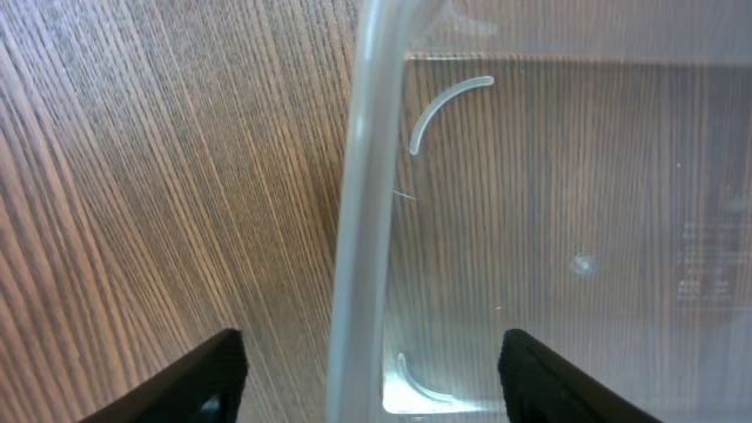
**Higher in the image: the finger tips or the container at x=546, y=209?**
the container at x=546, y=209

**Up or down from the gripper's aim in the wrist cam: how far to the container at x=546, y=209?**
0.6cm up

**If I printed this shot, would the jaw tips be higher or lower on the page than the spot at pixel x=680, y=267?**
lower

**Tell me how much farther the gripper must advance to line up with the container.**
6.8cm

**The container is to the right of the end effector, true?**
yes

